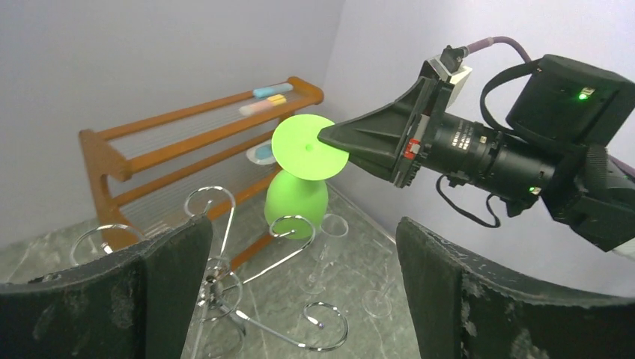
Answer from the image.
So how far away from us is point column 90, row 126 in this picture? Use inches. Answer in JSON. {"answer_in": 23.6}
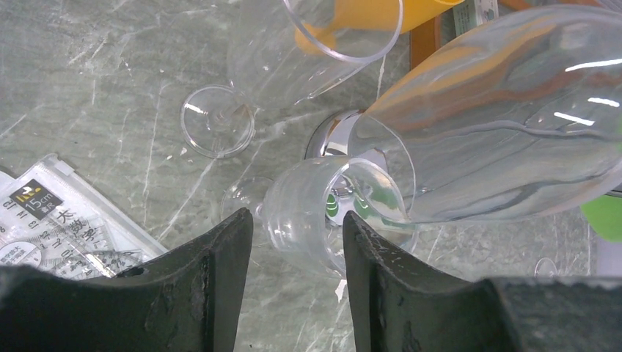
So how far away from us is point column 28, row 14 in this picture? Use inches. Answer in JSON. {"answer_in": 9.2}
